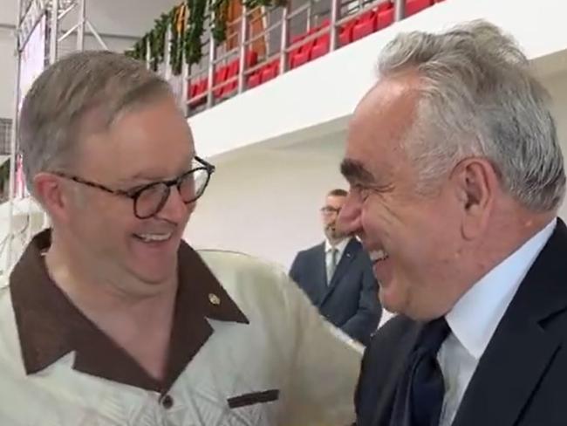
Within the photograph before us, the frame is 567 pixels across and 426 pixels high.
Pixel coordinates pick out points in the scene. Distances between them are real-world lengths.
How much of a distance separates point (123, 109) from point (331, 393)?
68cm

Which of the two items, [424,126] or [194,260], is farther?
[194,260]

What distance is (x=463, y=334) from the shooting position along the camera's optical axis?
142cm

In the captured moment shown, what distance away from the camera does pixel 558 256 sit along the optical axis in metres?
1.38

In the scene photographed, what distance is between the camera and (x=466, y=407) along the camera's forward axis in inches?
53.3

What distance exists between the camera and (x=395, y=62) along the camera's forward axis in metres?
1.46

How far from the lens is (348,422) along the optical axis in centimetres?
189

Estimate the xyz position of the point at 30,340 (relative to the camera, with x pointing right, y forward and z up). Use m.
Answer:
(-0.39, 1.60, -0.20)

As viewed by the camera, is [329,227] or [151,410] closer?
[151,410]

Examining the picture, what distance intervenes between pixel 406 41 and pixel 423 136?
17 centimetres

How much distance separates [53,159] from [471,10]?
9.72 ft

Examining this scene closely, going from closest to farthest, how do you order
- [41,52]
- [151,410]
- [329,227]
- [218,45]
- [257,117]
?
[151,410], [329,227], [257,117], [218,45], [41,52]

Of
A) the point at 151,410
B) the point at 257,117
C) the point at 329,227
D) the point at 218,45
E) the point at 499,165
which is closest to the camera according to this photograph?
the point at 499,165

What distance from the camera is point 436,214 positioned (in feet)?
4.53

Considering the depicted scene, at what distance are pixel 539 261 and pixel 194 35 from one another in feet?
24.2

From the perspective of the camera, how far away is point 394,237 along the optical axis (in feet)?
4.65

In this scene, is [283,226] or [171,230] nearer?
[171,230]

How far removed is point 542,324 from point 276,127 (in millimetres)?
5649

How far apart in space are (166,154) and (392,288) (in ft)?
1.24

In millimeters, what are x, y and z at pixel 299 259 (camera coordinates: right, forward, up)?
(79, 5090, -227)

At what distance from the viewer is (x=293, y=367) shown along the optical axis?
6.07 feet

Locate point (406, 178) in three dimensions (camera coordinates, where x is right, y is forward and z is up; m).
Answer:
(0.16, 1.40, 0.05)

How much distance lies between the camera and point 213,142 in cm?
841
